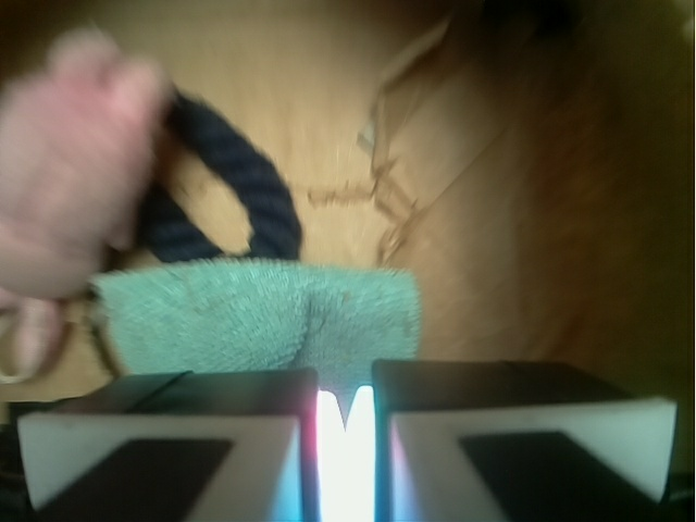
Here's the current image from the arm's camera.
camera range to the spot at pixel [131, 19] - 12.2 centimetres
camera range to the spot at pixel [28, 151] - 7.6 centimetres
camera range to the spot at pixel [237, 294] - 10.4 centimetres
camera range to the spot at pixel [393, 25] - 12.8 centimetres
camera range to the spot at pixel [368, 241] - 12.8 centimetres
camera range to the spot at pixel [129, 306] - 10.3 centimetres
